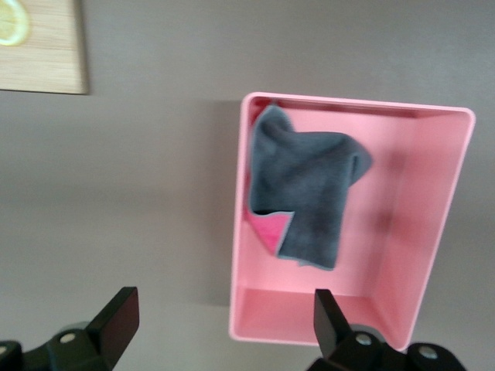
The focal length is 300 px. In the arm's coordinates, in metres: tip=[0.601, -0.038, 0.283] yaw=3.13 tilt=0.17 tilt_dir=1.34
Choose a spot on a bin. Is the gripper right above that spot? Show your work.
Bin: pixel (440, 224)
Going straight down, the gripper lands at: (244, 190)
Error right in the image ≈ 0.229 m
Error up in the image ≈ -0.037 m
Image right, in the arm's axes = (cos(yaw), sin(yaw)) = (cos(3.13), sin(3.13)) = (-1.000, 0.012)
Image up, in the arm's axes = (-sin(yaw), cos(yaw)) = (-0.012, -1.000)
Move = error right × image right + error up × image up = 0.229 × (-1.000, 0.012) + (-0.037) × (-0.012, -1.000) = (-0.229, 0.040) m
Target = tip + move = (0.601, -0.038) + (-0.229, 0.040) = (0.372, 0.002) m
Distance to move = √((-0.229)² + 0.040²) = 0.232 m
Lined up (within 0.02 m)? 0.232 ≥ 0.02, so no
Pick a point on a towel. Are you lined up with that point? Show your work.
Towel: pixel (305, 193)
Going straight down, the gripper lands at: (244, 190)
Error right in the image ≈ 0.083 m
Error up in the image ≈ -0.024 m
Image right, in the arm's axes = (cos(yaw), sin(yaw)) = (cos(3.13), sin(3.13)) = (-1.000, 0.012)
Image up, in the arm's axes = (-sin(yaw), cos(yaw)) = (-0.012, -1.000)
Move = error right × image right + error up × image up = 0.083 × (-1.000, 0.012) + (-0.024) × (-0.012, -1.000) = (-0.083, 0.025) m
Target = tip + move = (0.601, -0.038) + (-0.083, 0.025) = (0.518, -0.013) m
Distance to move = √((-0.083)² + 0.025²) = 0.087 m
Lined up (within 0.02 m)? 0.087 ≥ 0.02, so no
